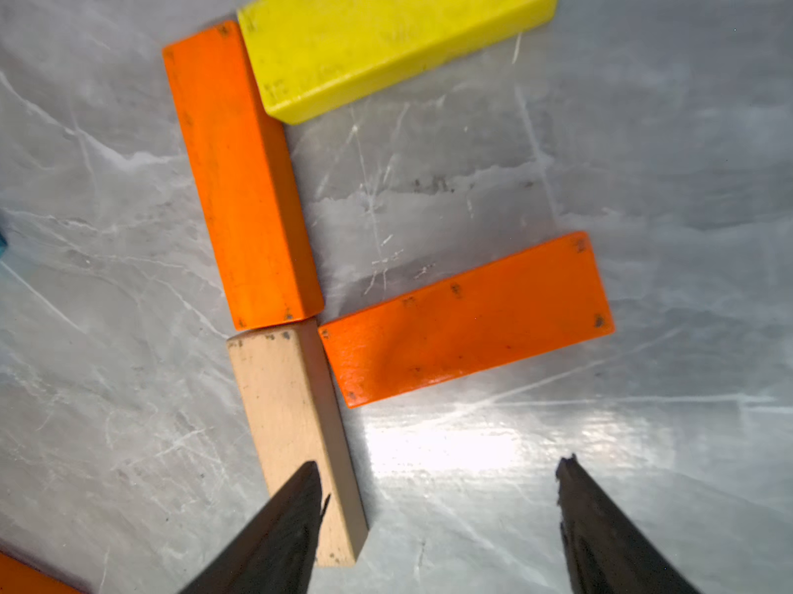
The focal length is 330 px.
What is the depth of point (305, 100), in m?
0.104
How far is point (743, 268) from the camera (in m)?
0.100
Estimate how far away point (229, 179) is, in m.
0.111
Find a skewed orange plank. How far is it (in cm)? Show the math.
Location: (465, 318)
Endpoints: (328, 359), (601, 280)
Size in pixels = √((601 - 328)² + (359 - 280)²) = 284 px
Real size ≈ 9.0 cm
Distance from the camera = focal length × real size / size in pixels = 330 × 9.0 / 284 = 10.5 cm
